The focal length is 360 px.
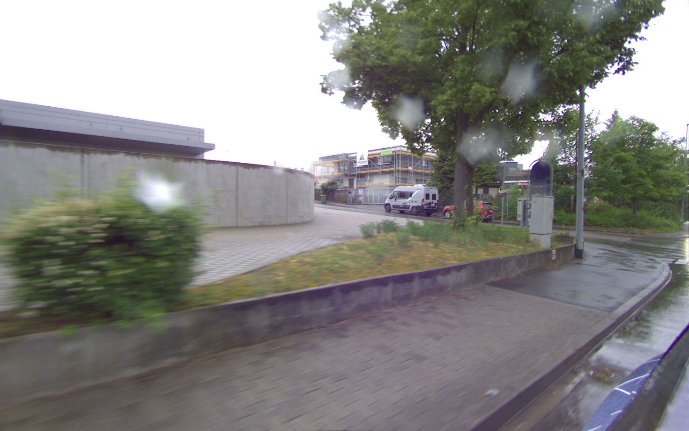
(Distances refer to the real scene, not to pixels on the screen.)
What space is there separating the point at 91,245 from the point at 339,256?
326cm

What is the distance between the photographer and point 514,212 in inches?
1114

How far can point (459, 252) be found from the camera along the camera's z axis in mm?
6847

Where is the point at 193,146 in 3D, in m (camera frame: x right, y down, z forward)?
(-13.55, -5.84, 33.08)

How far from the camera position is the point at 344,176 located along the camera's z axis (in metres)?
57.1

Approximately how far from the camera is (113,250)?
9.13 feet

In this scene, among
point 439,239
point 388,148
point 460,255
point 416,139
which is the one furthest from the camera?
point 388,148

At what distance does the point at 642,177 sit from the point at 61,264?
112 feet

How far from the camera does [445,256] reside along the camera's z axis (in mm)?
6385

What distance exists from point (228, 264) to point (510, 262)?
5389mm

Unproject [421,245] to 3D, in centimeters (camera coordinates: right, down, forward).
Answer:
(161, 65, 699)

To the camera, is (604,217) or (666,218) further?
(666,218)

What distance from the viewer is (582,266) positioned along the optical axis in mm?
8452

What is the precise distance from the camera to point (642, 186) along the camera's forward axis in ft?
85.2

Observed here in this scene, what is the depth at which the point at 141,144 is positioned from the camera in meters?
34.3

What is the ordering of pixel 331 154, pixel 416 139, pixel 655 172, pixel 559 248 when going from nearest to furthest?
pixel 559 248
pixel 416 139
pixel 655 172
pixel 331 154

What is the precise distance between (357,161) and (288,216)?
3801cm

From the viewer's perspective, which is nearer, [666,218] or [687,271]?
[687,271]

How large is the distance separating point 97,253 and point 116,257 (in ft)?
0.43

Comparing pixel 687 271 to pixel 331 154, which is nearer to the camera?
pixel 687 271

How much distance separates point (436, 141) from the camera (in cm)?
1409

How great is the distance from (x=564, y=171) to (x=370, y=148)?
1128 inches

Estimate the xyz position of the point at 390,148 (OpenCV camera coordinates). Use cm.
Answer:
(688, -812, 4795)
